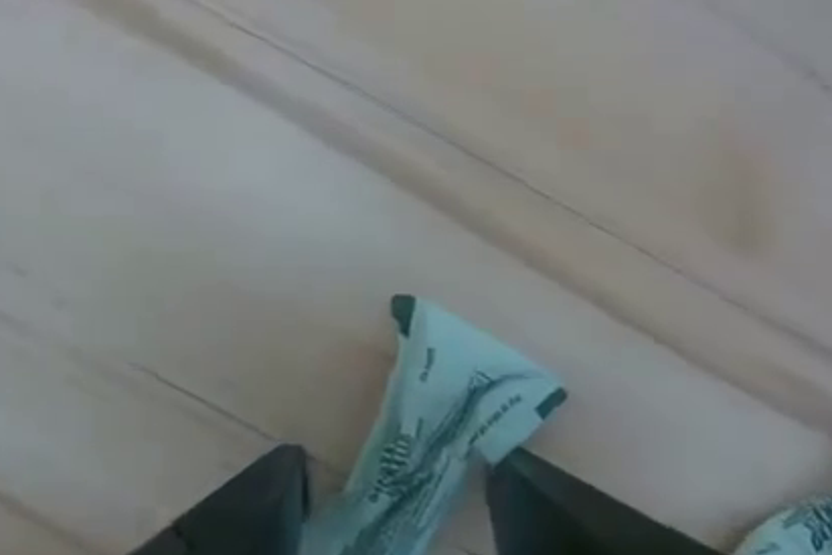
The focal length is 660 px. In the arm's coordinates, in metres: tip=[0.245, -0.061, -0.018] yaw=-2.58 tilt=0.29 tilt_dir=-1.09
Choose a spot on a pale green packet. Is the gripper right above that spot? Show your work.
Pale green packet: at (472, 395)
Spot straight below the gripper: (394, 468)
Error right in the picture ≈ 0.011 m
Error up in the picture ≈ 0.013 m
Picture right, in the arm's axes = (cos(yaw), sin(yaw)) = (cos(-2.58), sin(-2.58)) = (-0.846, -0.533)
Picture up, in the arm's axes = (-sin(yaw), cos(yaw)) = (0.533, -0.846)
Move = error right × picture right + error up × picture up = 0.011 × (-0.846, -0.533) + 0.013 × (0.533, -0.846) = (-0.002, -0.017) m
Target = tip + move = (0.245, -0.061) + (-0.002, -0.017) = (0.243, -0.078) m
Length of the move = √((-0.002)² + (-0.017)²) = 0.017 m
Lined up (within 0.02 m)? 0.017 < 0.02, so yes
